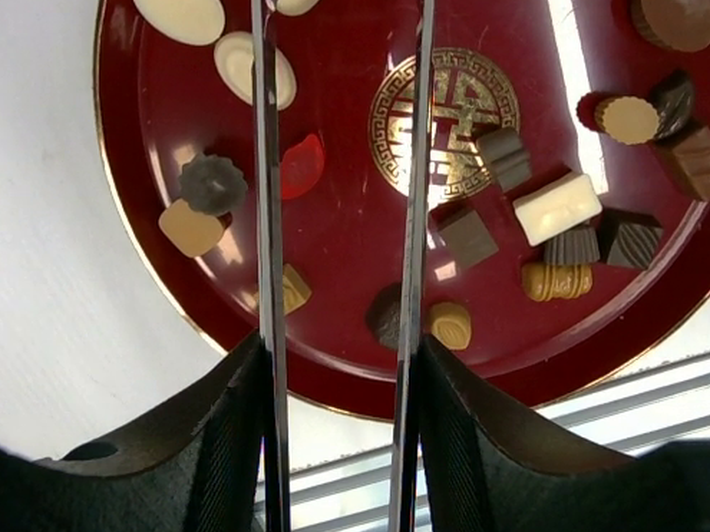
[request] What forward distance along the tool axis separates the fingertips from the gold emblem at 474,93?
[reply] 14.5 cm
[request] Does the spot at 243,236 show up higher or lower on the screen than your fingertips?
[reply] Higher
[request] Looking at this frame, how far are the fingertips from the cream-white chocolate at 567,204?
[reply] 15.8 cm
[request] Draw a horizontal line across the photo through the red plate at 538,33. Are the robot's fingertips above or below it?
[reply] Below
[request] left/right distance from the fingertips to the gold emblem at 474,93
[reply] Right: 5.9 cm
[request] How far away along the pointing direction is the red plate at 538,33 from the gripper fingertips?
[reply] 15.7 cm
